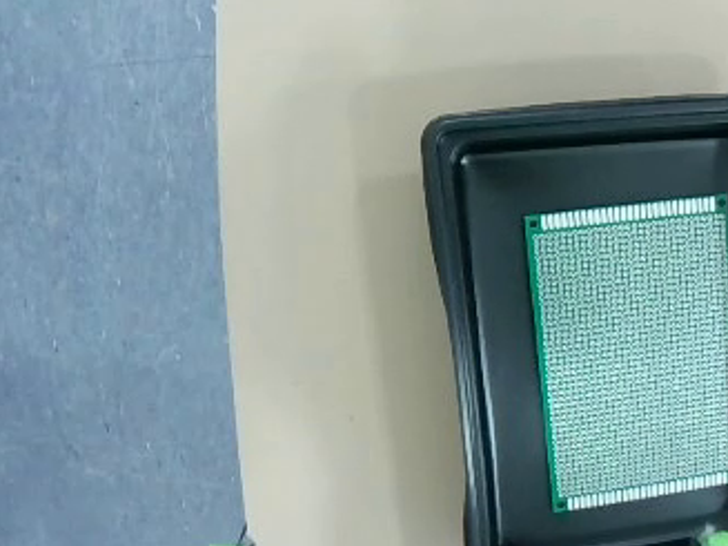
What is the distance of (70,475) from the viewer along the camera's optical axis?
4.144ft

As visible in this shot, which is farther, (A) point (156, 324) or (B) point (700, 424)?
(A) point (156, 324)

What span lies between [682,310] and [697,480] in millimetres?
73

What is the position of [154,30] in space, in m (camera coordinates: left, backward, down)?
(0.320, -1.142, -0.361)

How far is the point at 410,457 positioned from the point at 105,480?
42.87 inches

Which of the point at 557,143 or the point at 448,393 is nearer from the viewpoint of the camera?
the point at 557,143

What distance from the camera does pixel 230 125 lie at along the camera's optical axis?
0.292m

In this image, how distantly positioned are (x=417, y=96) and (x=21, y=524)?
4.215ft

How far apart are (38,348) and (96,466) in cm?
21.4

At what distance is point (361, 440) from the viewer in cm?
30.7

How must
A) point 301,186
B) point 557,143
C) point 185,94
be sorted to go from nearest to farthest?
point 557,143, point 301,186, point 185,94

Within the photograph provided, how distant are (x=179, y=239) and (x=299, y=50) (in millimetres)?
938

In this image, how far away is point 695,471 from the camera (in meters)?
0.298

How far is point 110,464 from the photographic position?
125.4 cm

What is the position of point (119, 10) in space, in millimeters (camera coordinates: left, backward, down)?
(379, -1141, -396)

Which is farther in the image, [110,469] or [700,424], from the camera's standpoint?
[110,469]

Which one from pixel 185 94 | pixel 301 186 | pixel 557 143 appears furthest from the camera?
pixel 185 94

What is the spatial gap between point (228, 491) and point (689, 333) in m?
1.069

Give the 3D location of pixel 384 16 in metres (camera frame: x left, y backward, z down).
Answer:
(-0.006, -0.283, -0.093)

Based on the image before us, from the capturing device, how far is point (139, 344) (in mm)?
1219

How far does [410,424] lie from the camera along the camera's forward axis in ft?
0.999

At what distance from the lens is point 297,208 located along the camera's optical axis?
29.5cm

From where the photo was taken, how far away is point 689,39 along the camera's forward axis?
27.7cm
